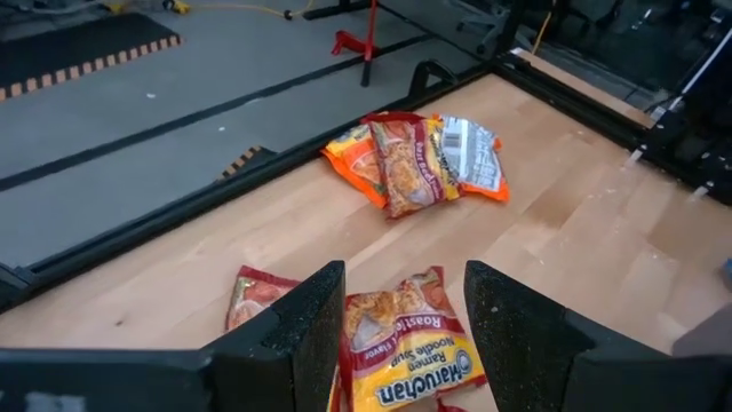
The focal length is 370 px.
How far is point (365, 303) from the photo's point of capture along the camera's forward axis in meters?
0.332

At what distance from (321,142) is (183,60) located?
6.710 feet

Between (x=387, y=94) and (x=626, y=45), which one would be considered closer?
(x=387, y=94)

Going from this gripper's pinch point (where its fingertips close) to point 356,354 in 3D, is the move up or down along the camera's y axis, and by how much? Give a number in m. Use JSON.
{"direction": "down", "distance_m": 0.100}

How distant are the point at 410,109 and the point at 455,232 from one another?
24.8 centimetres

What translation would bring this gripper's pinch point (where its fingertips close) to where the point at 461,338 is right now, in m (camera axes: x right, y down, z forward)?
(0.073, 0.097, 0.223)

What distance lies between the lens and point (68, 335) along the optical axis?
1.007ft

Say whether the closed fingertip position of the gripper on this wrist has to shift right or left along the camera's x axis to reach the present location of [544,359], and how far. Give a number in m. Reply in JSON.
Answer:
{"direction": "right", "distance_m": 0.021}

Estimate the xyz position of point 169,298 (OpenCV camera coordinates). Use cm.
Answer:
(-18.6, 8.2, 34.2)

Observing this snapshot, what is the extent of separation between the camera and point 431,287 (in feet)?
1.189

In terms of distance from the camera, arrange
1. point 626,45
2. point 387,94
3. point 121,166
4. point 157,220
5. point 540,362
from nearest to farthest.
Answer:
point 540,362, point 157,220, point 121,166, point 387,94, point 626,45

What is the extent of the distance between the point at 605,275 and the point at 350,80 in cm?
202.2

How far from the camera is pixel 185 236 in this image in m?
0.387

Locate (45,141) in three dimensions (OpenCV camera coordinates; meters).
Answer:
(-1.370, -0.288, 1.547)

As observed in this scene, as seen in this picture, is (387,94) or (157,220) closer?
(157,220)

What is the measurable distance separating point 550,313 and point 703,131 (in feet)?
2.401

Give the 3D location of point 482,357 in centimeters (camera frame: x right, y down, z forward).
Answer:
(2.8, 3.7, 9.2)

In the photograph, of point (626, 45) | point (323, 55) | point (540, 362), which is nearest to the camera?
point (540, 362)

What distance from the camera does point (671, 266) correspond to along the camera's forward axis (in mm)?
481

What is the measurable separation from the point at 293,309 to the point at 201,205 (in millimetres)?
372

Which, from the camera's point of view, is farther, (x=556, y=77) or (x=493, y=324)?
(x=556, y=77)

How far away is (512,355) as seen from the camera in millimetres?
77

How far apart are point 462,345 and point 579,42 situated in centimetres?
374.3

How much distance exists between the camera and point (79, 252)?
1.121 ft

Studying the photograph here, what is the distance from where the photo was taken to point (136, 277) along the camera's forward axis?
0.350m

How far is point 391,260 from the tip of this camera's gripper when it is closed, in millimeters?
305

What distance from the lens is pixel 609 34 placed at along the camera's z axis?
11.075 ft
